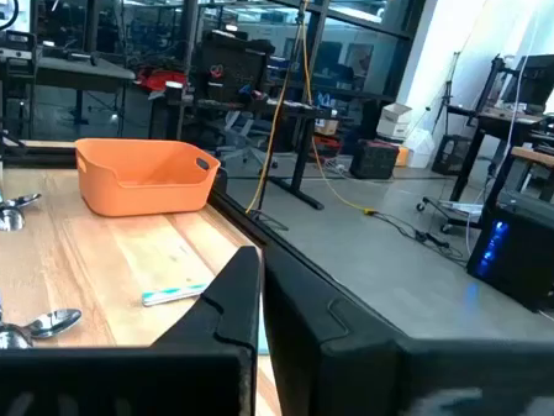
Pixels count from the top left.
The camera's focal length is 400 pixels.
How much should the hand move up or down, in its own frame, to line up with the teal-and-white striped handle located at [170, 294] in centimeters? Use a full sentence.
In the gripper's frame, the teal-and-white striped handle located at [170, 294] sits relative to its pointing line, up or down, at 18.0 cm down.
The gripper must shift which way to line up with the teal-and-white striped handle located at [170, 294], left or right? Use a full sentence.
The side of the gripper that the teal-and-white striped handle located at [170, 294] is on is the left.
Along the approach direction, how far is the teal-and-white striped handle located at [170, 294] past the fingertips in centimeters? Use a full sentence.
To be level with the teal-and-white striped handle located at [170, 294], the gripper must still advance 24.6 cm.
